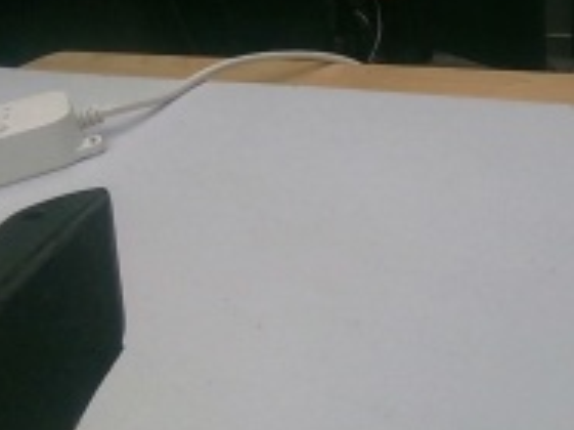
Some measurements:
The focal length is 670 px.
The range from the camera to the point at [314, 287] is 28.4 centimeters.
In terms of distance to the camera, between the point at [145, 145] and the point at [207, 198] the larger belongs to the point at [145, 145].
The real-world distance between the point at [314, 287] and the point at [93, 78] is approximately 39.4 centimeters.
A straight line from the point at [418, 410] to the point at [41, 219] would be 16.4 centimeters long.
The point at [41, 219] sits 8.6 centimeters from the camera.
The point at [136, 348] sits 27.1 centimeters from the camera.
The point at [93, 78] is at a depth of 59.9 centimeters.
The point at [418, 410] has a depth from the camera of 21.8 centimeters.
